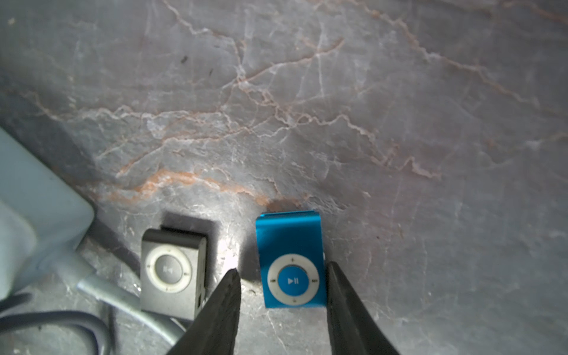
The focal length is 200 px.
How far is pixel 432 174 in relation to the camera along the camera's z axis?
0.09 metres

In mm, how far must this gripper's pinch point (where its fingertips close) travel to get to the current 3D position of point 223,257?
32

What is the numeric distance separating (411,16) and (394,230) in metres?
0.08

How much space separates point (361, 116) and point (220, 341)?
9.7cm

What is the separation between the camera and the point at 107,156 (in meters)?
0.10

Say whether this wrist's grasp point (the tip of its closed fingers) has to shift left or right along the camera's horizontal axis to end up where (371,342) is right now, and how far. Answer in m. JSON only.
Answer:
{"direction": "right", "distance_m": 0.026}

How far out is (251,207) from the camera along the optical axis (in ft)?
0.32

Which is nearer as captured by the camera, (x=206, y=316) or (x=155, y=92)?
(x=206, y=316)

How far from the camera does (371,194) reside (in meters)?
0.09

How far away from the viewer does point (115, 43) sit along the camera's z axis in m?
0.09

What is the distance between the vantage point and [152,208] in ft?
0.33

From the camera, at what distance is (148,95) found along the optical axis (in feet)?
0.31

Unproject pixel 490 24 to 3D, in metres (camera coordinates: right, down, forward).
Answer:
(0.080, -0.052, 0.075)

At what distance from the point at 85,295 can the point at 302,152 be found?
14.5 centimetres

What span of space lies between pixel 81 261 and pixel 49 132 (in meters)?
0.06

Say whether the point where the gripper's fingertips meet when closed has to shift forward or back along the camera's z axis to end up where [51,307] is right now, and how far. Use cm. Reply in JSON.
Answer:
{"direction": "forward", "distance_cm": 2.3}

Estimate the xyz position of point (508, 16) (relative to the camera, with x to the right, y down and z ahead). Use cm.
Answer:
(8.6, -5.4, 7.4)

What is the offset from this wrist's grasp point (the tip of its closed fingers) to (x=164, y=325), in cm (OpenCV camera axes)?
(-6.0, 2.3, 0.7)

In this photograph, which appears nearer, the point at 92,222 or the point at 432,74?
the point at 432,74

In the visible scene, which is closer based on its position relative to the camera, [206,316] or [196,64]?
[206,316]

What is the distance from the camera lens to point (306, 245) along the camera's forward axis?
0.287 ft

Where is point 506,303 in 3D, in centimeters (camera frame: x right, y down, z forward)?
(10.3, 5.6, 9.0)

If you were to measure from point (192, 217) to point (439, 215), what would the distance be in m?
0.12

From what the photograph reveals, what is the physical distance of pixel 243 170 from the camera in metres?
0.09

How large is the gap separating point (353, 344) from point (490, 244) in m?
0.08
